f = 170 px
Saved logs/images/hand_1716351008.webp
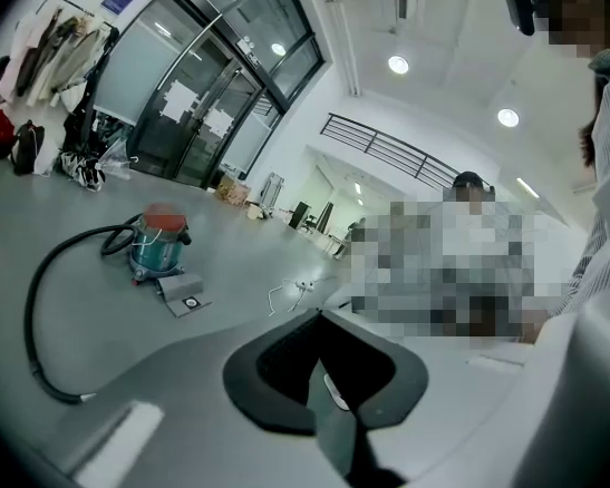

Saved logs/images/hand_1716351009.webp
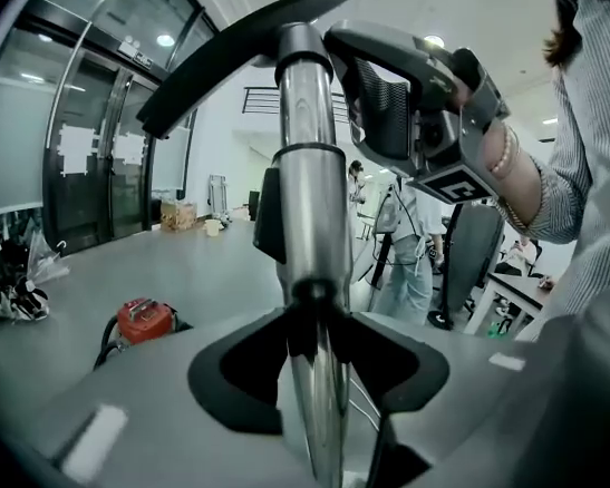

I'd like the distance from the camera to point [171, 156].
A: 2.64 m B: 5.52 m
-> A
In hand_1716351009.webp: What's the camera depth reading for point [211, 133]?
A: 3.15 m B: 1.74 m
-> A
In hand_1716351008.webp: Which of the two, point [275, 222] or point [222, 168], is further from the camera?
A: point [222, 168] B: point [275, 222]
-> B
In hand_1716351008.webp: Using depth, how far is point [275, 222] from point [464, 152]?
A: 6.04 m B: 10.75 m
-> A
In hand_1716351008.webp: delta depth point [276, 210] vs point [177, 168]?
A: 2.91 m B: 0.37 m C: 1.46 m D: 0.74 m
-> A
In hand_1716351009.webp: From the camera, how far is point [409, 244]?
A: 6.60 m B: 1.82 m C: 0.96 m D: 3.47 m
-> C
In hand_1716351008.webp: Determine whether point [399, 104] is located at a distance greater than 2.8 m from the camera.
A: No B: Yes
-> B
